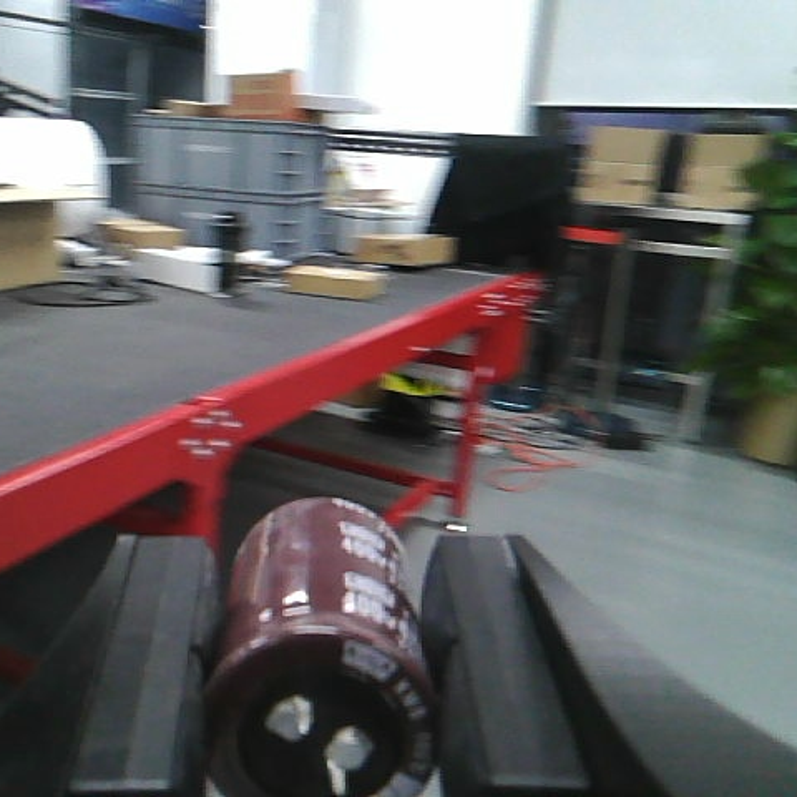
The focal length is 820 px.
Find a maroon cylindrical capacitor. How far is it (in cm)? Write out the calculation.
Position in the image: (329, 615)
Opposite edges: (216, 646), (420, 646)
Size in the image = 420 - 216 = 204 px
Physical size ~ 2.5 cm
Distance = focal length * physical size / size in the image = 820 * 2.5 / 204 = 10.0 cm
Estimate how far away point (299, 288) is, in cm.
231.3
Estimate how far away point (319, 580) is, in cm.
10.8
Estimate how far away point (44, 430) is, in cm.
101.8
